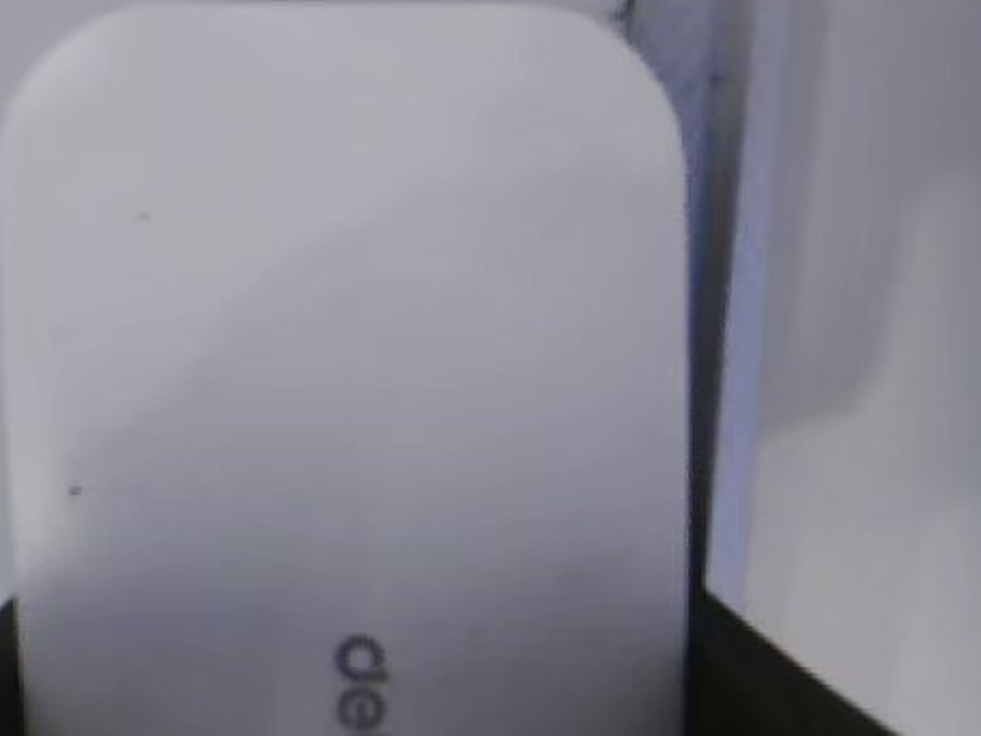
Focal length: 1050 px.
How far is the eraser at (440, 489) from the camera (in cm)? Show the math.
Physical size ≈ 6.2 cm
Edges: (11, 489), (687, 489)
Size in the image = 687 − 11 = 676 px
Distance from the camera = focal length × physical size ÷ size in the image = 1050 × 6.2 ÷ 676 = 9.6 cm
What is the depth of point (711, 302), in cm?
13.5
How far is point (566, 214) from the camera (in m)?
0.10
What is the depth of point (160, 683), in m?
0.10
